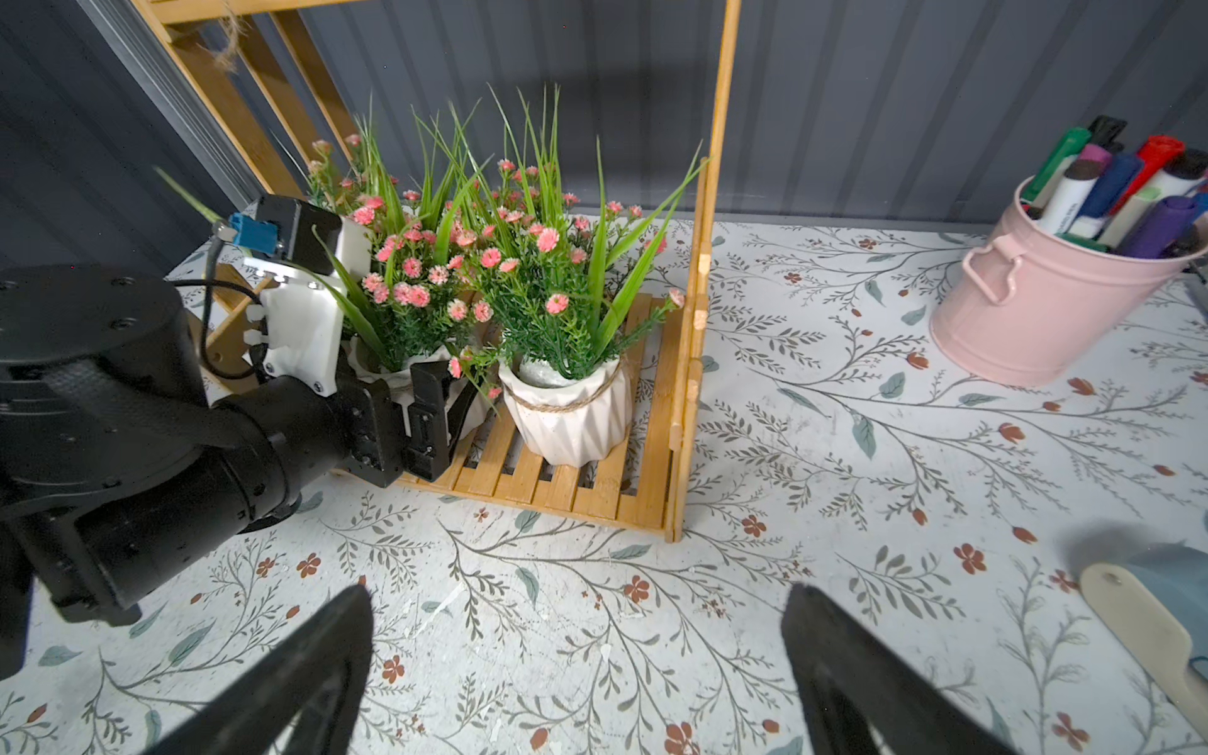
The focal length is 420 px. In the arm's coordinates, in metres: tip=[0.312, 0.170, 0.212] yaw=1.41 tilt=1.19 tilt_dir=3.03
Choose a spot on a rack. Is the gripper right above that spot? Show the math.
Rack: pixel (648, 509)
Where the gripper would land: (633, 711)
Offset right in the picture ~ 0.018 m
Offset up in the picture ~ 0.102 m
Picture right, in the arm's axes = (cos(yaw), sin(yaw)) = (cos(1.41), sin(1.41)) = (0.160, 0.987)
Picture up, in the arm's axes = (-sin(yaw), cos(yaw)) = (-0.987, 0.160)
Move = offset right * picture right + offset up * picture up = 0.018 * (0.160, 0.987) + 0.102 * (-0.987, 0.160) = (-0.098, 0.034) m
Goal = tip + move = (0.312, 0.170) + (-0.098, 0.034) = (0.214, 0.204) m
Distance to move = sqrt((-0.098)**2 + 0.034**2) = 0.104 m
Lined up (within 0.02 m)? 0.104 >= 0.02, so no
